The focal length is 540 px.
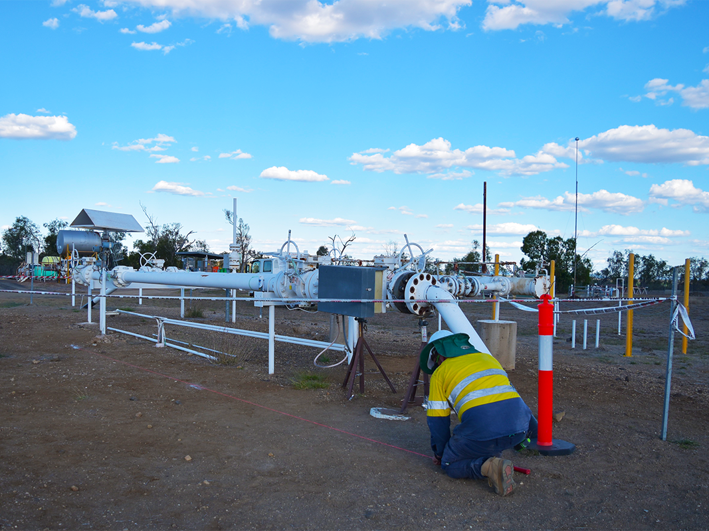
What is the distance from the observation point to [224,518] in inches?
135

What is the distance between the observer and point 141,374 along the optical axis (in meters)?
7.72

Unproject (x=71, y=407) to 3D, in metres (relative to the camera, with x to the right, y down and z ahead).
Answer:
(-3.10, 1.56, 5.78)

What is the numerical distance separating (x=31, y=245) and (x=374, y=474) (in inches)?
2687

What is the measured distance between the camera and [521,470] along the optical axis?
430cm

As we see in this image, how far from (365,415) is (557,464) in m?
2.09

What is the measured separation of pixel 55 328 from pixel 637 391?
1169cm

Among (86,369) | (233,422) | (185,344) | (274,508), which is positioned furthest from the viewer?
(185,344)

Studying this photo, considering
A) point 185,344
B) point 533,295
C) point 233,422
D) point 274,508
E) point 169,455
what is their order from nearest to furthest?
point 274,508 → point 169,455 → point 233,422 → point 185,344 → point 533,295

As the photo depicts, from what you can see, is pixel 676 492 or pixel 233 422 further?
pixel 233 422

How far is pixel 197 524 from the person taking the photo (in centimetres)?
333

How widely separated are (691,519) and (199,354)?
7222 millimetres

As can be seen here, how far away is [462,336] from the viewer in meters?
4.39

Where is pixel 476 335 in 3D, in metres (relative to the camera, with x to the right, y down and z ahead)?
(1.21, 0.70, 5.46)

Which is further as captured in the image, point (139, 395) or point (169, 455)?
point (139, 395)

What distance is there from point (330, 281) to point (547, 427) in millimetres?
3099

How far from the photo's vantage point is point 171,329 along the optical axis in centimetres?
1290

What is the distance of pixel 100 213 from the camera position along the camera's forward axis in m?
24.8

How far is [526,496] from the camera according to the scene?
3.95m

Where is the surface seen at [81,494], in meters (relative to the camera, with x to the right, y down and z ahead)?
(-1.89, 1.59, 3.67)

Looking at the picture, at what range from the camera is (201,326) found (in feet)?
30.6

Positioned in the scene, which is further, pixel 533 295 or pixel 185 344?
pixel 533 295

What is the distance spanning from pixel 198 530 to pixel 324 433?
211 centimetres
